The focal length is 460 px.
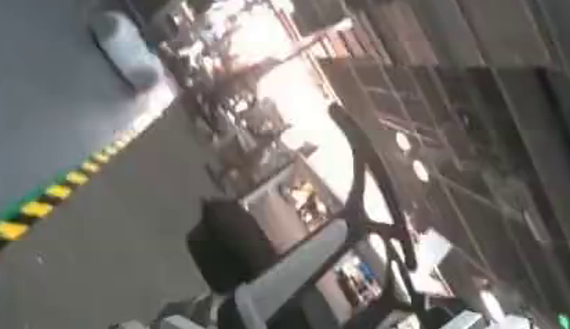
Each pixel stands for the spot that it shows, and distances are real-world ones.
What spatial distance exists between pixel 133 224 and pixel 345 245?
58.06 inches

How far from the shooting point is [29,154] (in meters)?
1.497

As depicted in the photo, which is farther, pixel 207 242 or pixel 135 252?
pixel 135 252

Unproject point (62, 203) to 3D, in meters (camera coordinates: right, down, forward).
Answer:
(-0.710, 0.127, 1.465)

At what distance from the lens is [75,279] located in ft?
4.079

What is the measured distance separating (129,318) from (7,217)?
1.484 ft

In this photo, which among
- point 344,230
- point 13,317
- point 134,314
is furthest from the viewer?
point 134,314

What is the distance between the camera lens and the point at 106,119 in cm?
257.3

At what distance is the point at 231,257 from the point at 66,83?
78.31 inches

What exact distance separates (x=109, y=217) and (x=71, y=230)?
1.064 feet

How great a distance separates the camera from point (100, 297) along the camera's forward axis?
4.262ft

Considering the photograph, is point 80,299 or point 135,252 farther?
point 135,252

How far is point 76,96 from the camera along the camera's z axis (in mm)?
2354

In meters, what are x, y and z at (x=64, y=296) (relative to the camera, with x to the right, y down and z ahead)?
(-0.563, 0.336, 1.152)

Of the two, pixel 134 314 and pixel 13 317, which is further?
pixel 134 314

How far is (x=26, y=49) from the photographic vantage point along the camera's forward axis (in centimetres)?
211.3

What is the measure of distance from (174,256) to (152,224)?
18.0 cm

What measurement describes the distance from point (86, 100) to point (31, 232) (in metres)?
1.402

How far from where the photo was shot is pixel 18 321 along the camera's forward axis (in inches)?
37.29

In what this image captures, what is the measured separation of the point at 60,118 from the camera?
195.5 cm

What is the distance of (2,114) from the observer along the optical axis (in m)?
1.512

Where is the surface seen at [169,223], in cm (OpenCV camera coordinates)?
(-59.9, 30.6, 236.6)

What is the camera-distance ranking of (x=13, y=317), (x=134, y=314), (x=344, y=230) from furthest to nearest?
(x=134, y=314)
(x=13, y=317)
(x=344, y=230)
